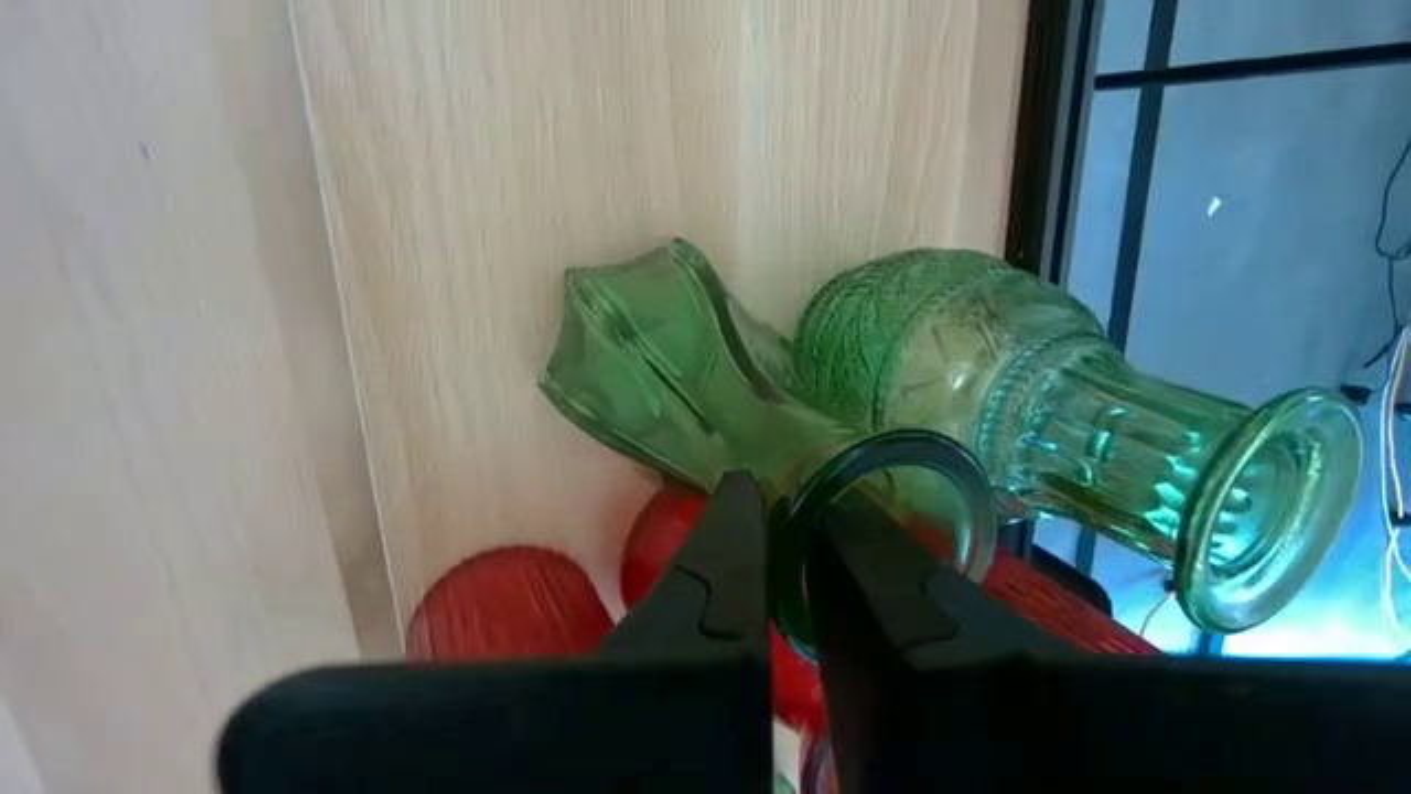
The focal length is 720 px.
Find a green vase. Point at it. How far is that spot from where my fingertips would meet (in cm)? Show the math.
Where the fingertips would meet: at (776, 521), depth ≈ 10.9 cm
Green vase: at (953, 349), depth ≈ 18.1 cm
Ahead = object depth - fingertip depth = 18.1 - 10.9 = 7.2 cm
Right of the fingertips ≈ 5.2 cm
Down from the fingertips ≈ -3.1 cm
Total distance = √(ahead² + right² + down²) = √(7.2² + 5.2² + (-3.1)²) = 9.4 cm
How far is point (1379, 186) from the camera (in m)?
2.07
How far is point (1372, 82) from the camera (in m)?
1.91
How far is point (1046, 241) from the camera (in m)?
0.32
